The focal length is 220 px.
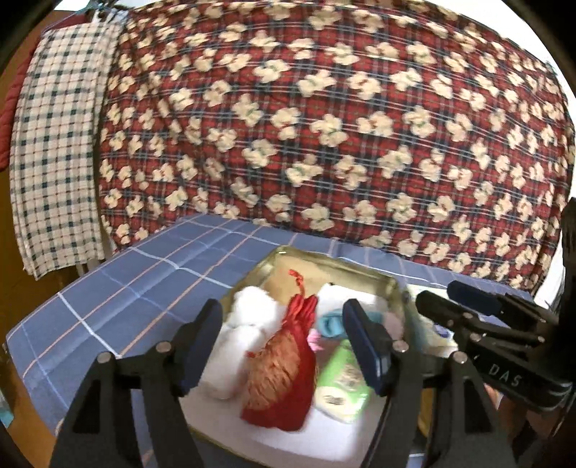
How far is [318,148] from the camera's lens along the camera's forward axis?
0.433 metres

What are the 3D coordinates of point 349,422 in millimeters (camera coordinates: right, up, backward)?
(56, -145, -132)

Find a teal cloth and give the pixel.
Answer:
[329,324]

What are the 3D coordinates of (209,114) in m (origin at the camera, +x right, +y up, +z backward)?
(-0.178, 0.323, -0.450)

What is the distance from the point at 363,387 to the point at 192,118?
0.615m

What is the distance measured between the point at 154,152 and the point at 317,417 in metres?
0.746

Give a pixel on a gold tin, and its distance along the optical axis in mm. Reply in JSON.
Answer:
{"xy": [346, 265], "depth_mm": 328}

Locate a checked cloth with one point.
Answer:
[54,162]

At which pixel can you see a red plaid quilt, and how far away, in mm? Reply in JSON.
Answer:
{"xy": [324, 126], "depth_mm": 409}

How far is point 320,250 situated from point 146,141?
0.627 meters

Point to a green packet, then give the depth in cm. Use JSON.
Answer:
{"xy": [342, 389], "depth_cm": 14.8}

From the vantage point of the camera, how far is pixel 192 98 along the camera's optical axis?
0.441 m

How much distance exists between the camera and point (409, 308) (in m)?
0.256

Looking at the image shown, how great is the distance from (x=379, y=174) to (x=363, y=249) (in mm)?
182

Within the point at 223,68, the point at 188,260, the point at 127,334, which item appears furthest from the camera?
the point at 223,68

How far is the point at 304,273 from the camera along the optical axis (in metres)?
0.246

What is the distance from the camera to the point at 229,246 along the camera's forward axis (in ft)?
1.434

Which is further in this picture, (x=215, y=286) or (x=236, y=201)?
(x=236, y=201)

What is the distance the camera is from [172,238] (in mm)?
427

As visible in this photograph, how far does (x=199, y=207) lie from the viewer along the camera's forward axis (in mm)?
608

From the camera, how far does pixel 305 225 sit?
531 millimetres

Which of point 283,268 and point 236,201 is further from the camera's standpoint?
point 236,201
